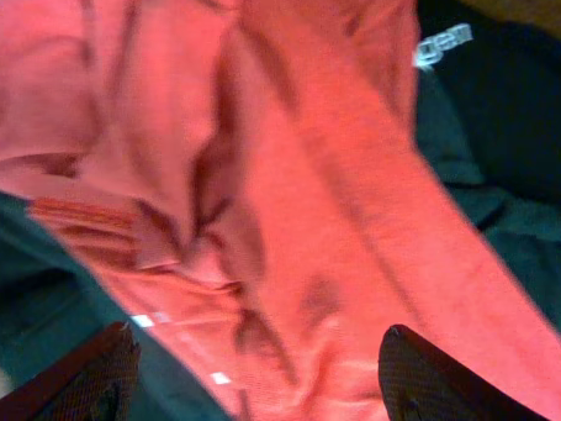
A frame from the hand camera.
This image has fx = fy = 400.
The fingertips will meet the cloth located at (181, 106) after a gripper-frame move of 2.5cm left, 4.3cm up and 6.1cm forward.
